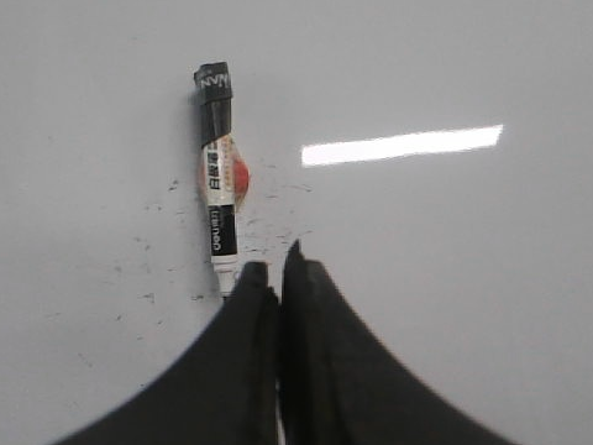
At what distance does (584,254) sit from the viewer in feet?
1.18

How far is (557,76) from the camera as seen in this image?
35.2 cm

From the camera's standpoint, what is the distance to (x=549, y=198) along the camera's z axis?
0.36m

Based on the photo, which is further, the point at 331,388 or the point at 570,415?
the point at 570,415

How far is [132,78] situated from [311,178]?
117 mm

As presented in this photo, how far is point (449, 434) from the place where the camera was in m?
0.07

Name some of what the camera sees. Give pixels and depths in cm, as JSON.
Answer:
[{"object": "whiteboard", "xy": [507, 32], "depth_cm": 34.8}, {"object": "black-and-white marker", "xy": [220, 174], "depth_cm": 32.1}]

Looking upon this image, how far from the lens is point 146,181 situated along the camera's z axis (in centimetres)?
34.3

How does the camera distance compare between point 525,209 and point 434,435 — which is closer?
point 434,435

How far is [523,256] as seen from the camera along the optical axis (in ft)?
1.18

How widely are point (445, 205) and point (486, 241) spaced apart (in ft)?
0.10

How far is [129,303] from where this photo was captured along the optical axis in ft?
1.14

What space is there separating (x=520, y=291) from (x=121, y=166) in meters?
0.24

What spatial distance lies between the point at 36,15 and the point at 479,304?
0.30 m

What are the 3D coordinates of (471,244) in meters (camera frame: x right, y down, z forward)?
(0.101, 0.012, 0.356)

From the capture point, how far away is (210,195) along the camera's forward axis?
12.69 inches

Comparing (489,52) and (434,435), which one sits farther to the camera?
(489,52)

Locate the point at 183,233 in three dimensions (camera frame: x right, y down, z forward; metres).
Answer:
(-0.064, 0.006, 0.345)
